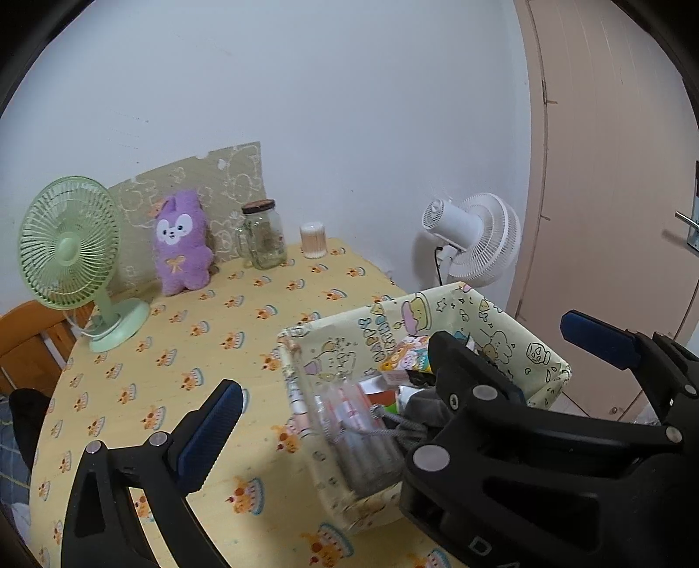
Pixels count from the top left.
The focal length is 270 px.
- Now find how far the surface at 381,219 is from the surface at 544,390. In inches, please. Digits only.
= 27.1
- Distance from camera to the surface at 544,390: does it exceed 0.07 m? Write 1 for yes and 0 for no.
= 1
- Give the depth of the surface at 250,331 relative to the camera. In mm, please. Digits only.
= 382
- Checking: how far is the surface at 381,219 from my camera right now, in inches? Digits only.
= 29.8
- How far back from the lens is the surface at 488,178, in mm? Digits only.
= 835
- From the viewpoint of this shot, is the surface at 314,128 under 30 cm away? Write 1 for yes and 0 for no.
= 0
